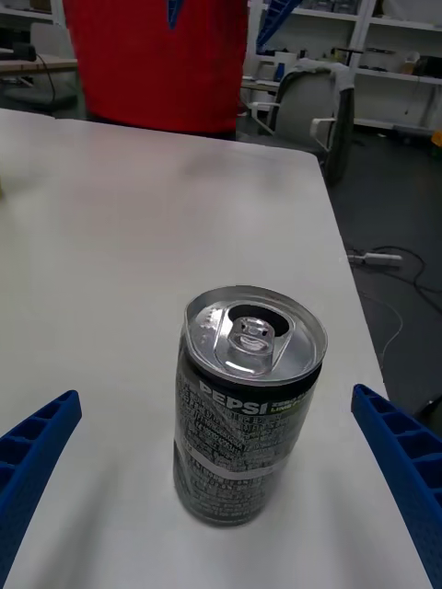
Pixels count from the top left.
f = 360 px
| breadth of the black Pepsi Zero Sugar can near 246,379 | 49mm |
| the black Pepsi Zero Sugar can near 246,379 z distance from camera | 113mm |
